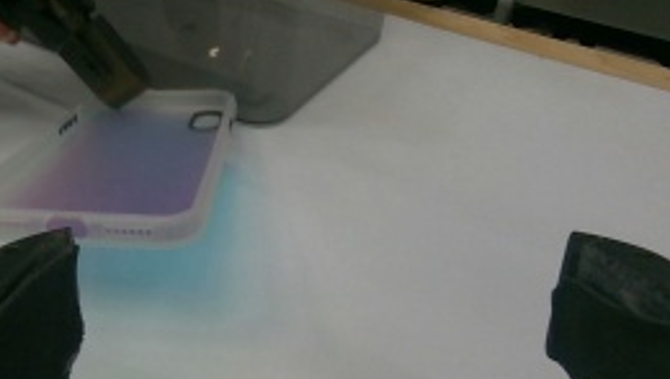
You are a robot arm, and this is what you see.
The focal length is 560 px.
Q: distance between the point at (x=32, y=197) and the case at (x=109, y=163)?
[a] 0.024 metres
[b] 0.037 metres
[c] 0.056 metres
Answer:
b
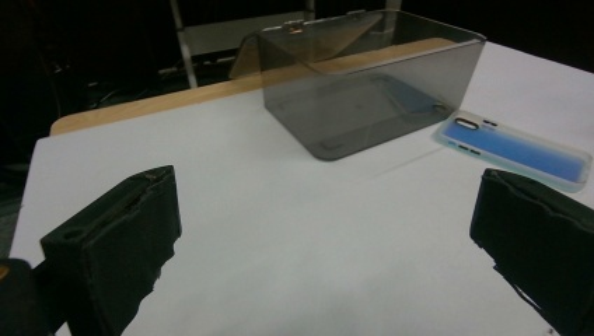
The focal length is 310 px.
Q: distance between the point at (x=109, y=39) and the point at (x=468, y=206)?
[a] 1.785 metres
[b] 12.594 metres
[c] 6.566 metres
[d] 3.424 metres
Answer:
a
